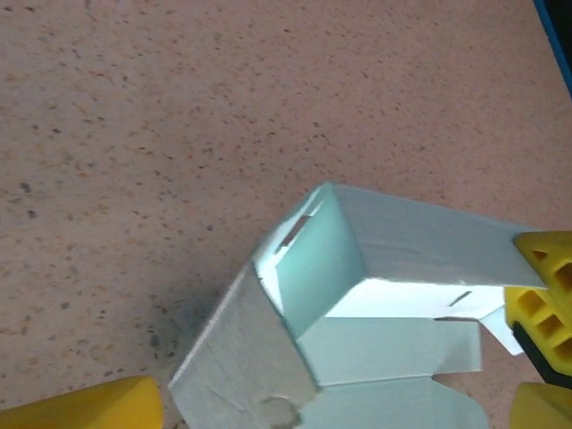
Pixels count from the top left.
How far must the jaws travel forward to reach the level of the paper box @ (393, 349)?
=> About 13.9 cm
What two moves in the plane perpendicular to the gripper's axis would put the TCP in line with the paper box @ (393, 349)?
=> 3.7 cm right, 10.2 cm down
